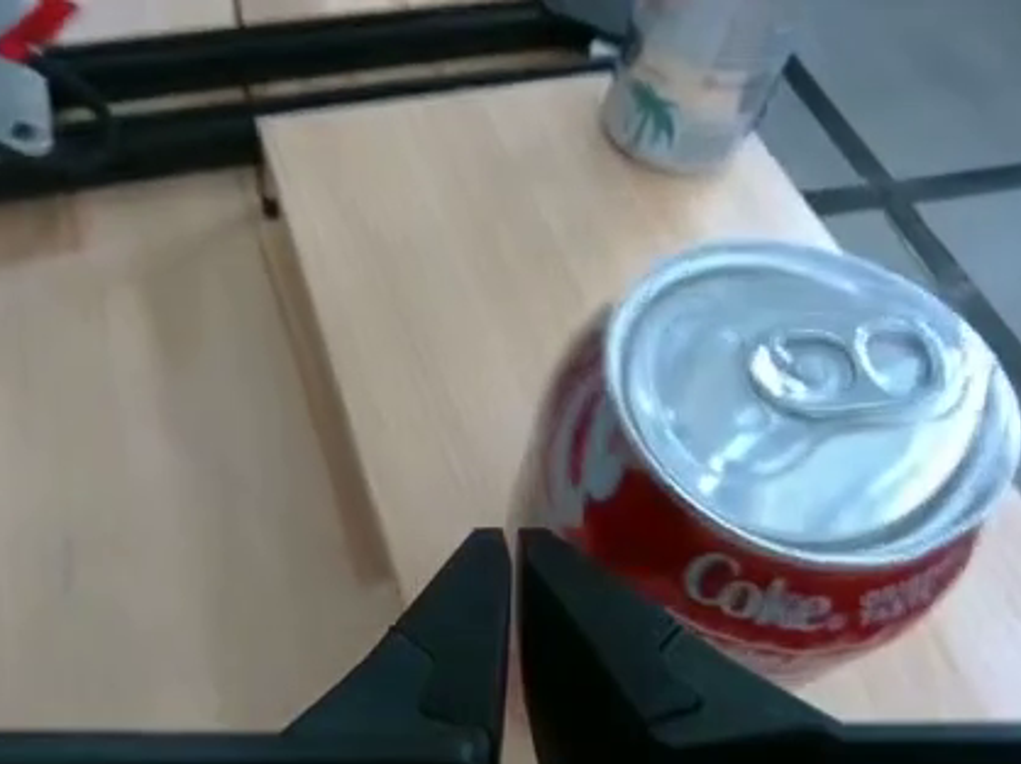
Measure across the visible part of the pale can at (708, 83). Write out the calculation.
Physical size ~ 5.6 cm
Opposite edges: (618, 59), (768, 100)
Size in the image = sqrt((768 - 618)**2 + (100 - 59)**2) = 156 px
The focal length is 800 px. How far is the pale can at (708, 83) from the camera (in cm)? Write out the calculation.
Distance = focal length * physical size / size in the image = 800 * 5.6 / 156 = 28.7 cm
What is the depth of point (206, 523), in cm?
26.7
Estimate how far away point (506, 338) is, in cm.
26.3
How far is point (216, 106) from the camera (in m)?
0.34
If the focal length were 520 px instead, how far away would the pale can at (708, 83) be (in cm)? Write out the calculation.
Distance = focal length * physical size / size in the image = 520 * 5.6 / 156 = 18.7 cm
